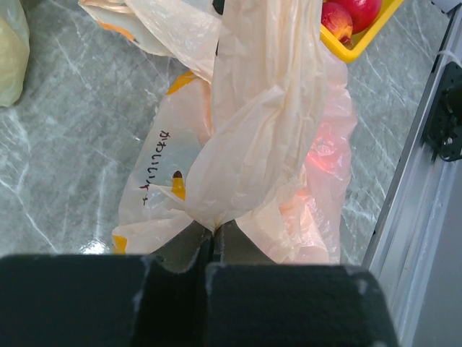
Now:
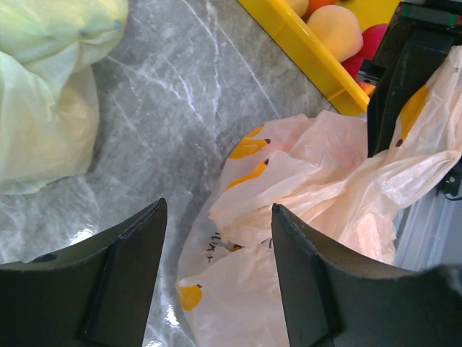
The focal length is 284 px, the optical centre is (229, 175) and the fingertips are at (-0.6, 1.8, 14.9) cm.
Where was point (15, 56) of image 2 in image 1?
out of view
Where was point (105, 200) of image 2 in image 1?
[38, 140]
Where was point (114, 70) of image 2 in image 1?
[59, 15]
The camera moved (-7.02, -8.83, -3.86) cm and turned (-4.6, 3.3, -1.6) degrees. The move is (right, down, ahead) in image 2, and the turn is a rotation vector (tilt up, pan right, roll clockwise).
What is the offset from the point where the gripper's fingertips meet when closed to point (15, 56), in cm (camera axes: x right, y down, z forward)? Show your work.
Same point in image 1: out of view, so can't triangulate
Estimated depth: about 20.2 cm
Right of the camera: about -15.5 cm
Down from the camera: about -8.6 cm
From the fingertips = (right, down, depth) - fingertips = (-15.5, -8.6, 20.2) - (-0.6, 1.8, 14.9) = (-14.9, -10.4, 5.3) cm
If I closed now, would that point be between the fingertips? no
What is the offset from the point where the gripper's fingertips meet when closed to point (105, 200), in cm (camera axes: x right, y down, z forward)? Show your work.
Same point in image 1: (38, 140)
Lens distortion: small
With the camera's turn undone = (38, 140) rotated by (4.6, -3.3, 1.6) degrees = (12, 109)
Shift in x = 12 - 105 = -93 px
Pixels from centre = 12 - 229 = -217 px
Depth = (focal length * move right - pixels from centre * move ahead) / shift = (284 * (-7.02) - (-217) * (-3.86)) / (-93) = (-1993.68 - 837.62) / (-93) = -2831.3 / (-93) = 30.4 cm
Right of the camera: about -13.5 cm
Down from the camera: about 2.7 cm
From the fingertips = (right, down, depth) - fingertips = (-13.5, 2.7, 30.4) - (-0.6, 1.8, 14.9) = (-12.9, 0.9, 15.5) cm
If I closed now, would that point be between the fingertips? no
